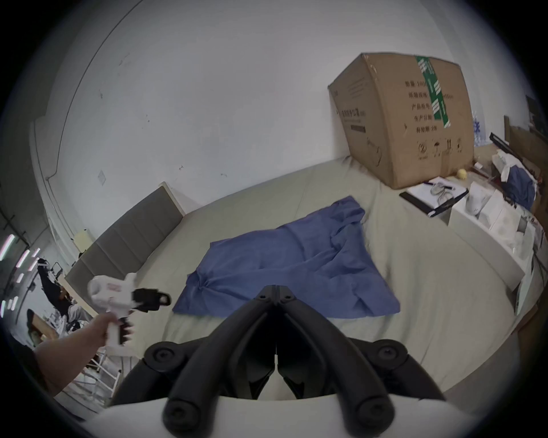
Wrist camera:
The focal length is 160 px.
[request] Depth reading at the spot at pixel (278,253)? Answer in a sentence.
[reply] I'd say 465 mm.
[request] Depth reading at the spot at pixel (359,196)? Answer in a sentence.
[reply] I'd say 545 mm.
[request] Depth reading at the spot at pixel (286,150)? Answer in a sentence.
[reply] I'd say 1047 mm.
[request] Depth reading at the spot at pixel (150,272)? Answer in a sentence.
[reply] I'd say 707 mm.
